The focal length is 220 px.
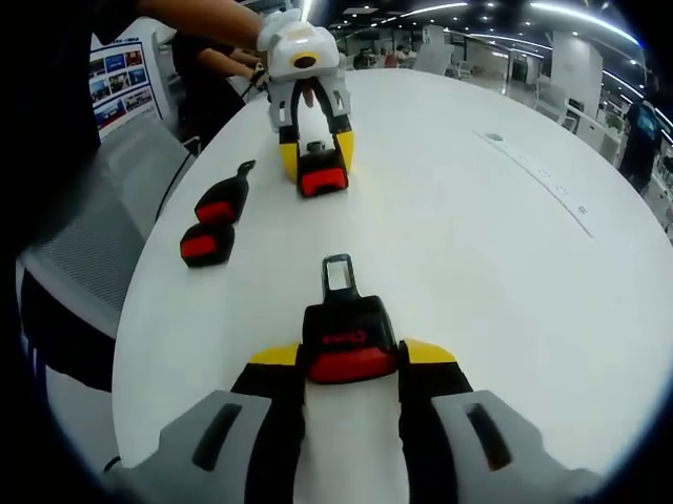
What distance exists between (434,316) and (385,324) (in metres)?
0.042

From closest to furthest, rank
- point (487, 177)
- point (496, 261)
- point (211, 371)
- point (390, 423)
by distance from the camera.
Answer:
point (390, 423) < point (211, 371) < point (496, 261) < point (487, 177)

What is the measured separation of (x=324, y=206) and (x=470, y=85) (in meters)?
1.045

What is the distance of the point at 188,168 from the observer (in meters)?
0.410

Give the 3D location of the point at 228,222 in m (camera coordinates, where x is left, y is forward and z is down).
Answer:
(0.122, 0.215, -0.029)

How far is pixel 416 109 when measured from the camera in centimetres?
43.1

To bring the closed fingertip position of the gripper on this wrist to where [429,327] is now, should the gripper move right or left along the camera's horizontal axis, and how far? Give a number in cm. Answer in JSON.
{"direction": "right", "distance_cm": 5.1}

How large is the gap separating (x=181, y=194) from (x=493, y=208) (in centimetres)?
46.7

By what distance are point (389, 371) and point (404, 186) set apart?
7.31 inches

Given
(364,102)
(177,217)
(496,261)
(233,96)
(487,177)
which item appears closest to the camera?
(496,261)

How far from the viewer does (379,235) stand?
0.184 metres

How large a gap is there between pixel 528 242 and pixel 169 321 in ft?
1.117

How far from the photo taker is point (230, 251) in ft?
0.644

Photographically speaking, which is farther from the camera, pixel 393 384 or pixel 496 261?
pixel 496 261

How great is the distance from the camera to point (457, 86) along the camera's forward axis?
65.2 cm

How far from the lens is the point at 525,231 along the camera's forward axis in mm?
163

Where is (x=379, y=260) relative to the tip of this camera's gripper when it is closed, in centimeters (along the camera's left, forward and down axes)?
(-2.3, 4.2, -5.3)

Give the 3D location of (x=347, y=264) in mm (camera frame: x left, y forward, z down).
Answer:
(-3, 162, 11)

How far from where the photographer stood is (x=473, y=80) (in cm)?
301.8

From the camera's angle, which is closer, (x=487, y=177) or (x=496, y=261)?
(x=496, y=261)

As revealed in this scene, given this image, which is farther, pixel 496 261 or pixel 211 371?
pixel 496 261

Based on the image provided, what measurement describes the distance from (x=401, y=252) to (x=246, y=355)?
0.137m

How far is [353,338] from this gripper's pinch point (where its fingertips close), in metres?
0.025

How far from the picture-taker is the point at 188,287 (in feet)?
0.574

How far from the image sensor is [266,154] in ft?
1.120

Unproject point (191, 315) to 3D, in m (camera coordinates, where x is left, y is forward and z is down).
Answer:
(0.130, 0.154, 0.057)

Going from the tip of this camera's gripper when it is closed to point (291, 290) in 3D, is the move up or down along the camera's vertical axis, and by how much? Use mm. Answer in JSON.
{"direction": "up", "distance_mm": 32}
